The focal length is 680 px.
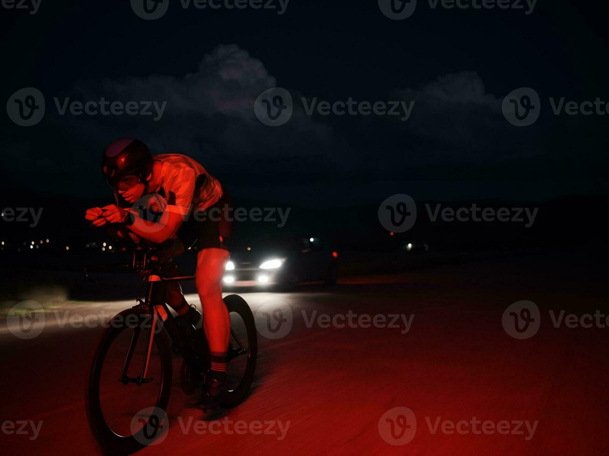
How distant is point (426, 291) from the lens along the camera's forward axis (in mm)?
19072

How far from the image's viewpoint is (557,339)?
33.1ft

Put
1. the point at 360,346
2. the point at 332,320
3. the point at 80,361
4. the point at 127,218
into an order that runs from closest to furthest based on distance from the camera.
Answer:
the point at 127,218 < the point at 80,361 < the point at 360,346 < the point at 332,320

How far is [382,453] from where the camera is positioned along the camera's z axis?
4.55 m

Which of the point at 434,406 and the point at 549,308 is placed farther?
the point at 549,308

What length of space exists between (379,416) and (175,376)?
245cm

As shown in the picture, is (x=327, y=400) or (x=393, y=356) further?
(x=393, y=356)

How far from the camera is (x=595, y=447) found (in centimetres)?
474

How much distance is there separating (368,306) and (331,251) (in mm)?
6963

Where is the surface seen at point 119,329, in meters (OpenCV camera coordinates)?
(-1.17, 0.64, 4.28)

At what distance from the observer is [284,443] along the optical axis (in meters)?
4.74

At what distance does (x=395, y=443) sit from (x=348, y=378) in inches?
89.1

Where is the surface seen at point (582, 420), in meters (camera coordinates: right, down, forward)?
(2.24, 1.56, 5.46)

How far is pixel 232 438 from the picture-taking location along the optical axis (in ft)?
15.9

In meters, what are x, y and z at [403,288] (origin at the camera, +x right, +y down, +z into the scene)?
(2.88, 1.78, 19.79)

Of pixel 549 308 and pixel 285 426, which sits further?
pixel 549 308

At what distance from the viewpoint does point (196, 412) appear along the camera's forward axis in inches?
215

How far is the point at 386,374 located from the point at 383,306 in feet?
23.9

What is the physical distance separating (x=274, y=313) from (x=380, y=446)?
838cm

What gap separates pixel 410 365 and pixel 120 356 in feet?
13.9

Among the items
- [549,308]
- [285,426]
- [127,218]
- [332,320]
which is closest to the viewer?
[127,218]

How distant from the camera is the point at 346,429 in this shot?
5105mm

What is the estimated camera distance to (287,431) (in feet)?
16.5
